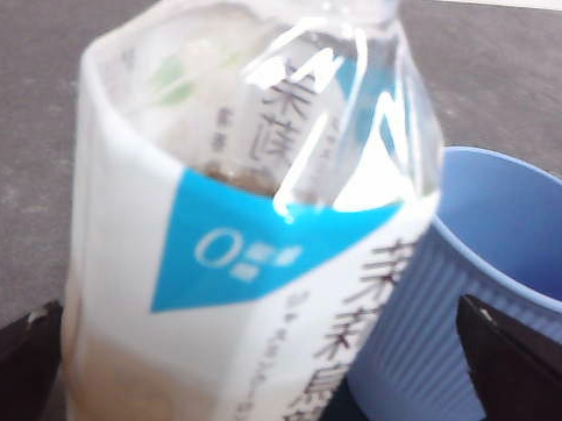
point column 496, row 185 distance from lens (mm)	227
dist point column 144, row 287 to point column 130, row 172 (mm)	19
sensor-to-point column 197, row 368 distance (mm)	88
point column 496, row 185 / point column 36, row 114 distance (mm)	287
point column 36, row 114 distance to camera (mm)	349
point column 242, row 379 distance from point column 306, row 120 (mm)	44
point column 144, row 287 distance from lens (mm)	81
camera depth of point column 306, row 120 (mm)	86
